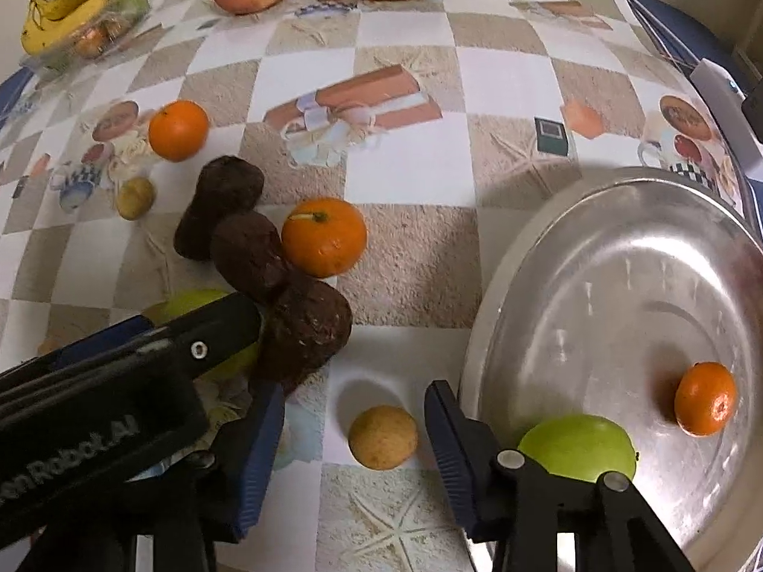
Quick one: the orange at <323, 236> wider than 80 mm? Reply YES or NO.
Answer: NO
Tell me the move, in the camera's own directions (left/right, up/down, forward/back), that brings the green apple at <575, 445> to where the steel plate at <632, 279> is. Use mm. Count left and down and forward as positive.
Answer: -64, -61, 43
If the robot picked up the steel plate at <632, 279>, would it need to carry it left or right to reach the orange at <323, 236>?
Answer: left
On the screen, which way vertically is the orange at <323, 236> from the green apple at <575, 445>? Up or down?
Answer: up
